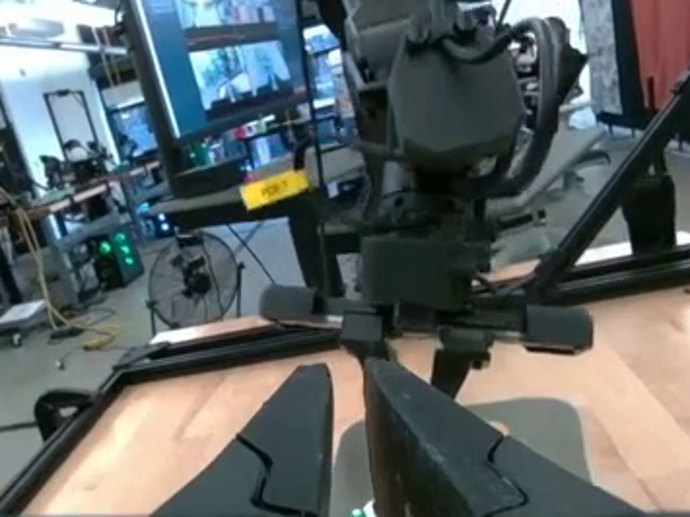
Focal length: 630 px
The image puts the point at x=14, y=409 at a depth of 2.96 m.
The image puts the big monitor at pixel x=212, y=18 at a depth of 1.37 m.
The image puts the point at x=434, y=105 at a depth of 0.31 m.
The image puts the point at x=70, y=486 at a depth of 0.56 m.
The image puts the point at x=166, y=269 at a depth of 3.47 m.
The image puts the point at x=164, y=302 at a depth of 3.43 m.
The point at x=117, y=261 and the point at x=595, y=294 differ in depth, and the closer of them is the point at x=595, y=294.
